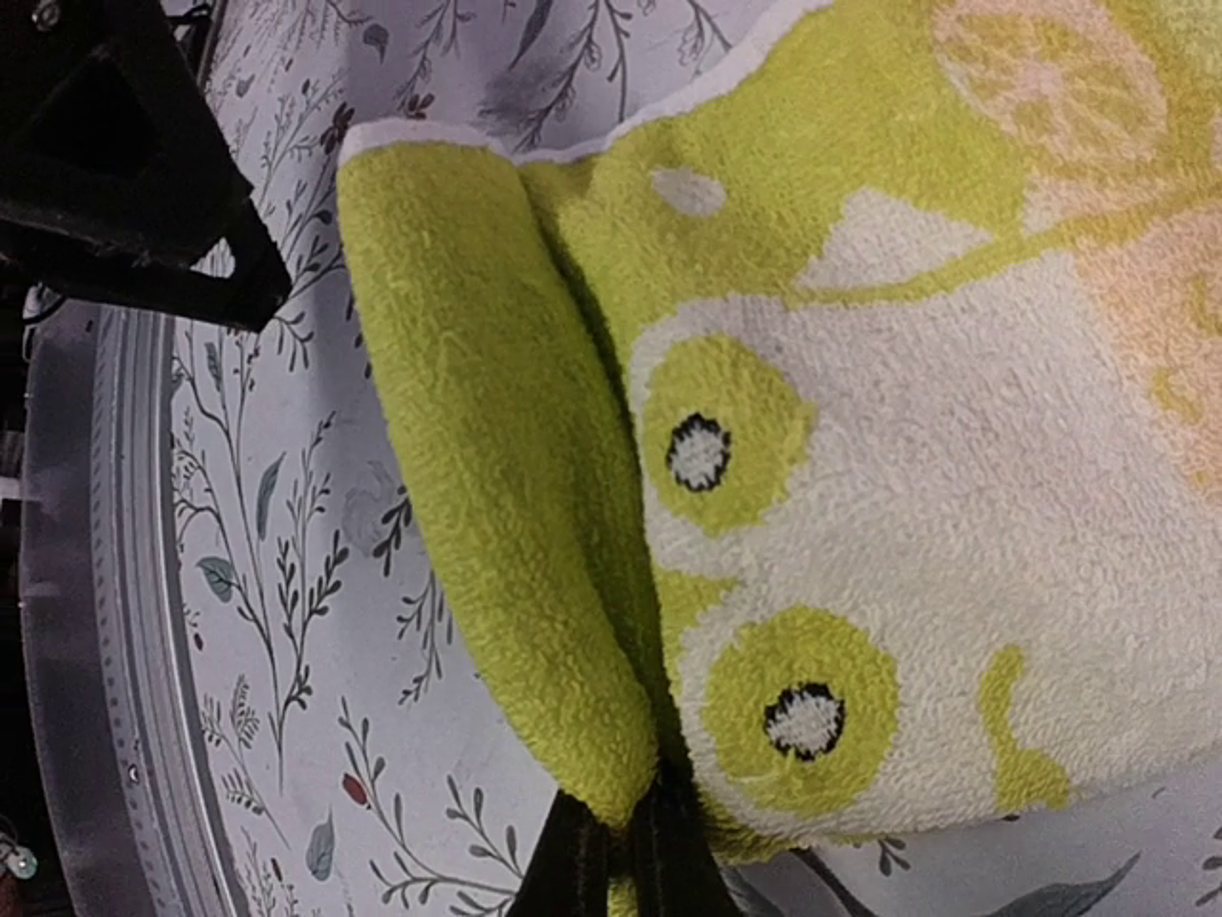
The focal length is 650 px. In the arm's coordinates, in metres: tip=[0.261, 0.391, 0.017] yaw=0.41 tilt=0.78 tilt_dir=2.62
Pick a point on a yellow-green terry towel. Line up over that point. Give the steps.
Yellow-green terry towel: at (804, 390)
Spot straight below the gripper: (661, 763)
Offset right in the image ≈ 0.032 m
Offset up in the image ≈ 0.057 m
Image right, in the arm's axes = (cos(yaw), sin(yaw)) = (cos(0.41), sin(0.41)) = (0.917, 0.399)
Image up, in the arm's axes = (-sin(yaw), cos(yaw)) = (-0.399, 0.917)
Move = offset right · image right + offset up · image up = 0.032 · (0.917, 0.399) + 0.057 · (-0.399, 0.917) = (0.007, 0.065) m
Goal = tip + move = (0.261, 0.391) + (0.007, 0.065) = (0.268, 0.456) m
Distance to move = √(0.007² + 0.065²) = 0.065 m
Lined up before the move (within 0.02 m)? 0.065 ≥ 0.02, so no
